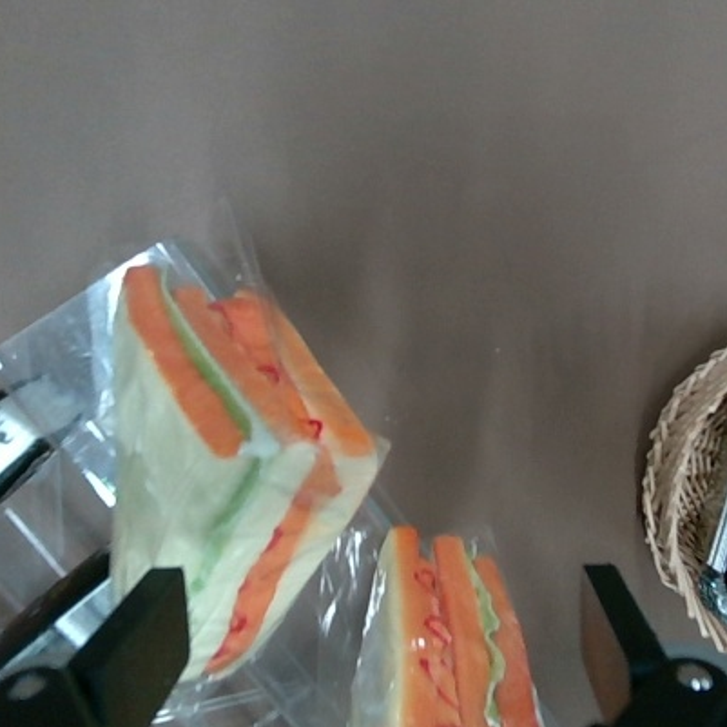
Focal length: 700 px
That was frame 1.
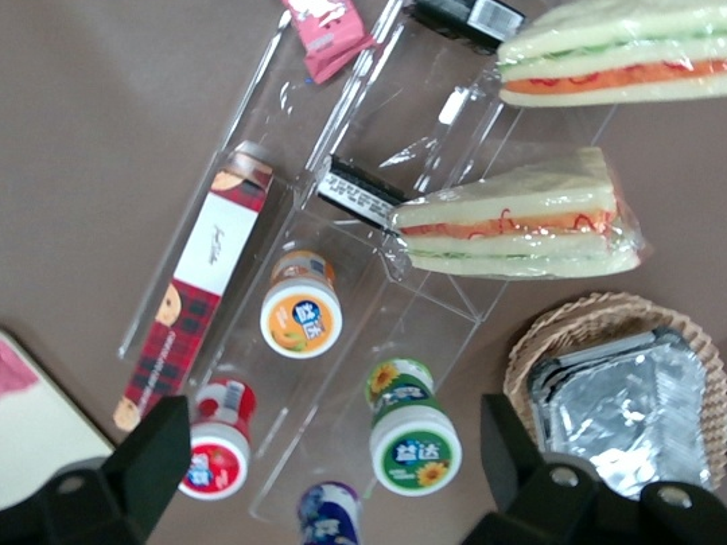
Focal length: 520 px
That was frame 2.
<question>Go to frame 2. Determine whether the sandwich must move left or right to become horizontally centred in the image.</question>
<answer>left</answer>
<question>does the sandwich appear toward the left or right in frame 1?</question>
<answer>left</answer>
